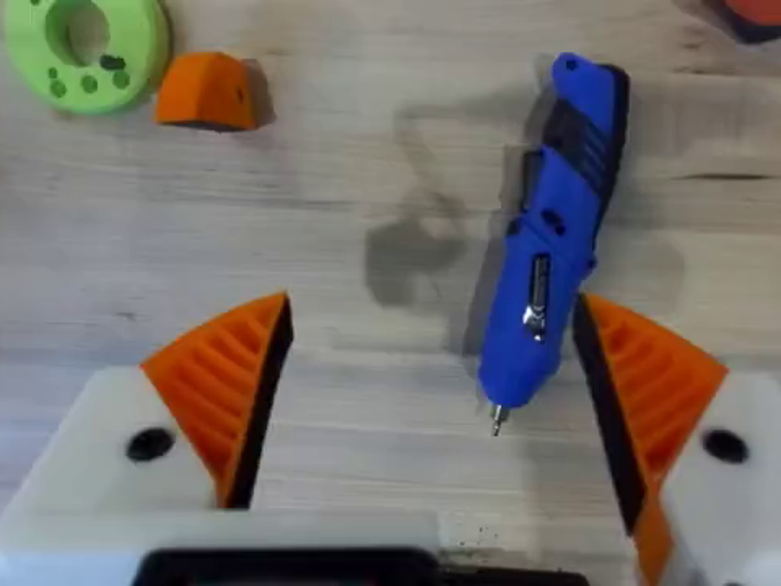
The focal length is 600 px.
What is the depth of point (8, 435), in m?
0.413
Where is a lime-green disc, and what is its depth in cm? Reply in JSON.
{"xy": [85, 48], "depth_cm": 35.4}
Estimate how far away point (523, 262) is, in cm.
33.5
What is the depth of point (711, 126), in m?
0.353
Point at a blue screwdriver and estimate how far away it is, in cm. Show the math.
Position in the image: (562, 244)
Endpoints: (507, 409), (599, 63)
Apparent size = sqrt((599 - 507)^2 + (409 - 63)^2) = 358 px
True size ≈ 20.1 cm
Depth = focal length * true size / apparent size = 600 * 20.1 / 358 = 33.7 cm
